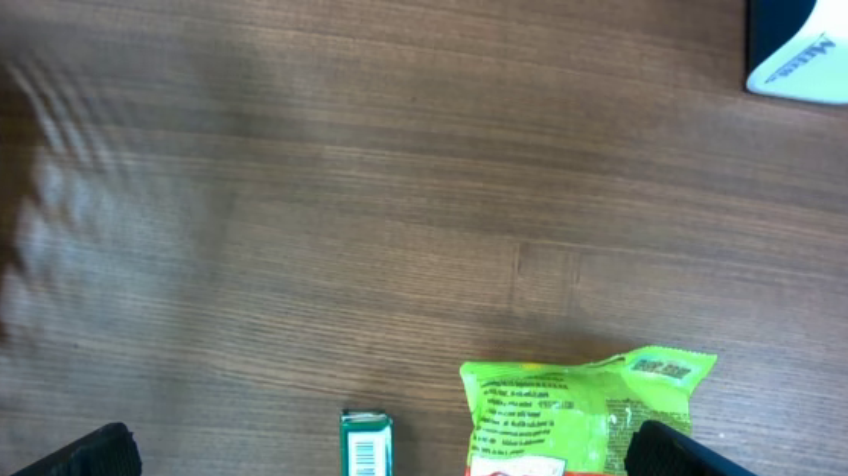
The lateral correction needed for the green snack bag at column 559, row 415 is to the right.
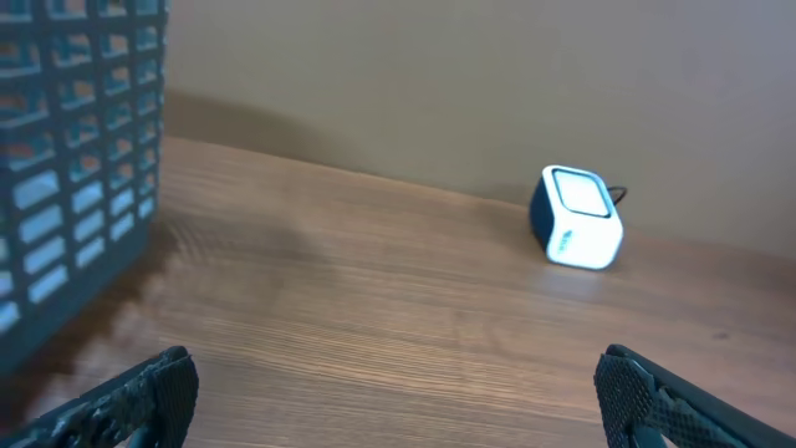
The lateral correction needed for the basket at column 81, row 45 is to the left.
